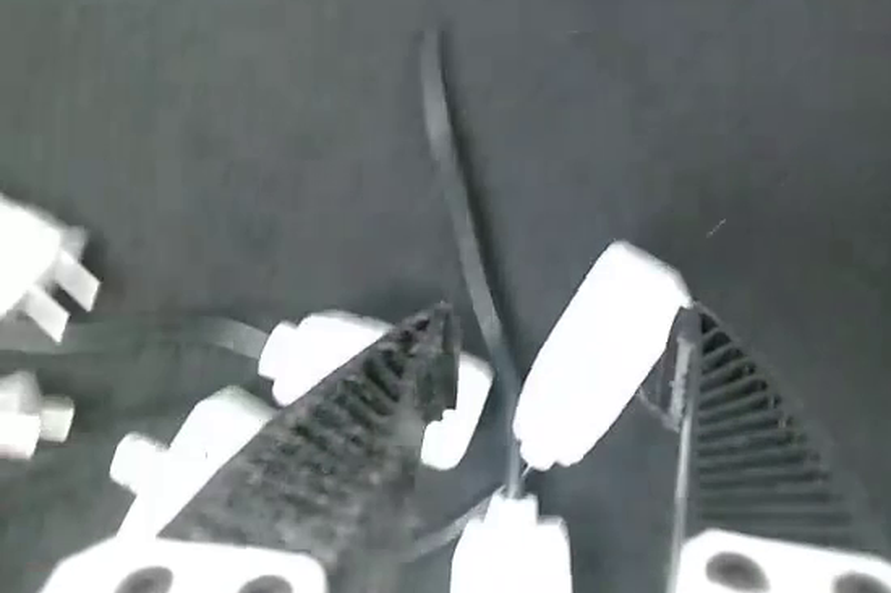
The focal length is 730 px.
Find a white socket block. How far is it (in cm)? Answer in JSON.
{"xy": [592, 352], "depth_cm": 17.2}
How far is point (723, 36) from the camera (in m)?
0.200
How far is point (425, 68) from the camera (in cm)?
20.2
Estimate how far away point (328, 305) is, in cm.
20.3
